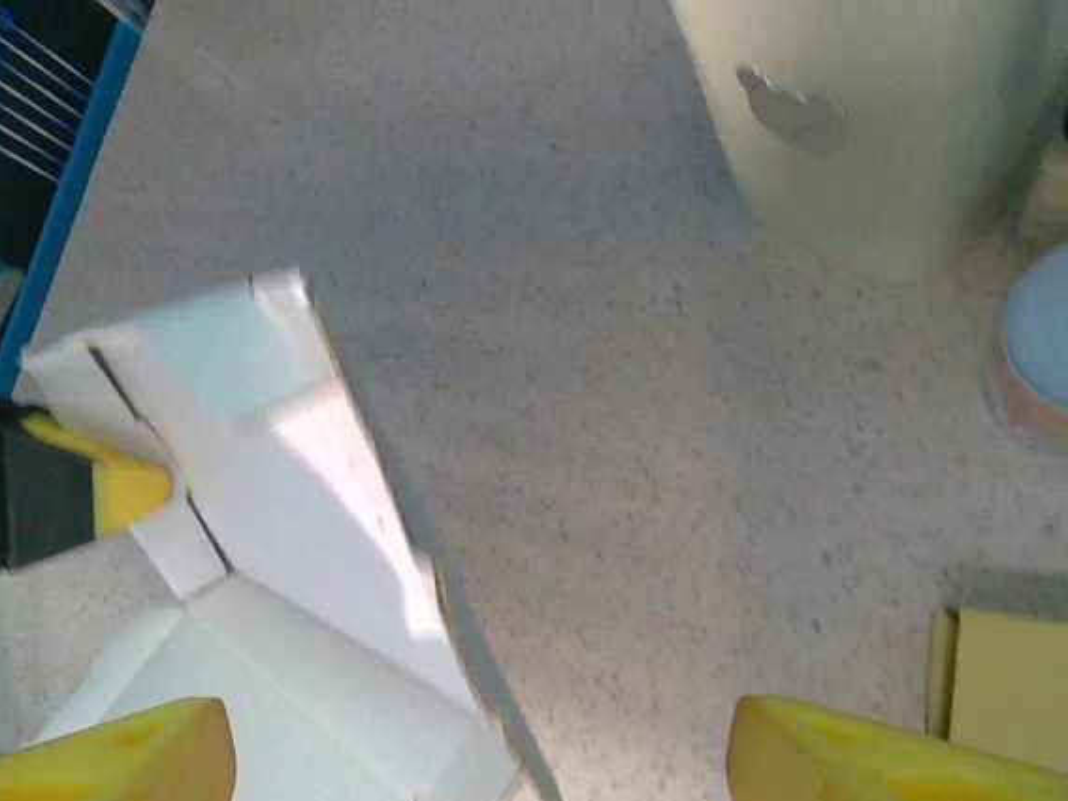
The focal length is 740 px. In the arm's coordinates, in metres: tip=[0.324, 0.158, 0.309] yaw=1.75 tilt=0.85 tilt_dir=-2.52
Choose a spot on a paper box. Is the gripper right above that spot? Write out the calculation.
Paper box: at (321, 617)
Where the gripper would land: (756, 688)
Offset right in the picture ≈ -0.133 m
Offset up in the picture ≈ 0.029 m
Picture right, in the arm's axes = (cos(yaw), sin(yaw)) = (cos(1.75), sin(1.75)) = (-0.178, 0.984)
Picture up, in the arm's axes = (-sin(yaw), cos(yaw)) = (-0.984, -0.178)
Move = offset right × picture right + offset up × picture up = -0.133 × (-0.178, 0.984) + 0.029 × (-0.984, -0.178) = (-0.005, -0.136) m
New position = tip + move = (0.324, 0.158) + (-0.005, -0.136) = (0.319, 0.022) m
Length of the move = √((-0.005)² + (-0.136)²) = 0.136 m
Lined up (within 0.02 m)? 0.136 ≥ 0.02, so no
